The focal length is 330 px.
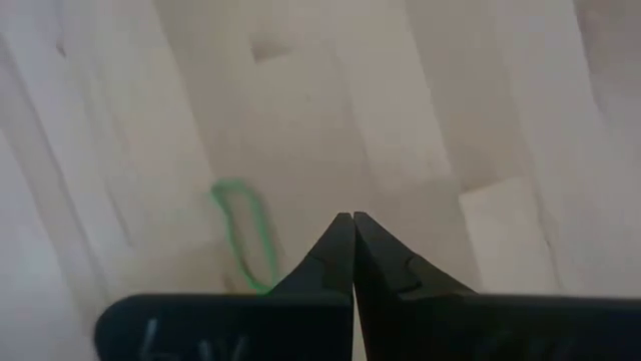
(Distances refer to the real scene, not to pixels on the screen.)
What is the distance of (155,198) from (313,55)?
5.12 inches

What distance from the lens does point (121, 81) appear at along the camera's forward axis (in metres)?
0.195

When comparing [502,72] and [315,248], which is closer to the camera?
[315,248]

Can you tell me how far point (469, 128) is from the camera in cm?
19.3

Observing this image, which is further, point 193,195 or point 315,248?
point 193,195

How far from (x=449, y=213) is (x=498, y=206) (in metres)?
0.030

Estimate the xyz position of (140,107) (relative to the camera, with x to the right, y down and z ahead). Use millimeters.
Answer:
(-109, -44, 196)

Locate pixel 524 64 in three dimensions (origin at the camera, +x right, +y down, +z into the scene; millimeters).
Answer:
(120, -67, 189)

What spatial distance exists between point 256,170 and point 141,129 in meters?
0.075

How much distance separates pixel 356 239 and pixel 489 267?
0.154m

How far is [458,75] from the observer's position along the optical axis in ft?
0.624

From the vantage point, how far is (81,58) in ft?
0.638

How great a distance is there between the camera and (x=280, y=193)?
0.653 ft

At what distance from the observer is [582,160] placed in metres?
0.193

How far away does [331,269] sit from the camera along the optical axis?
0.067m

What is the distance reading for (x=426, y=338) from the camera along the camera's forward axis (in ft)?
0.166

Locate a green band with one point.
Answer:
(243, 236)
